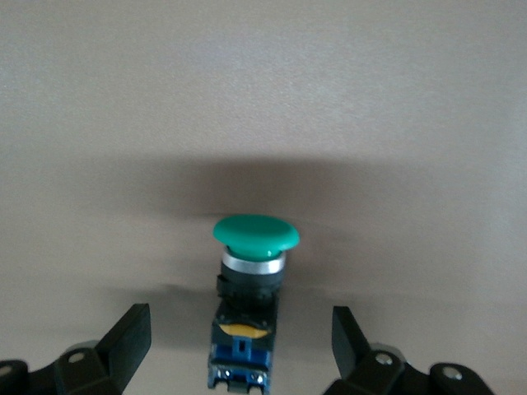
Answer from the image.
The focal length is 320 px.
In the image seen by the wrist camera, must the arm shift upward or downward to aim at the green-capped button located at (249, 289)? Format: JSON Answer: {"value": "up"}
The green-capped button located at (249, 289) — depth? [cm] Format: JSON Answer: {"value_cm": 13.5}
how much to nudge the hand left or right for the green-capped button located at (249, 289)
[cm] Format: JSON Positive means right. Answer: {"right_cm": 0.4}
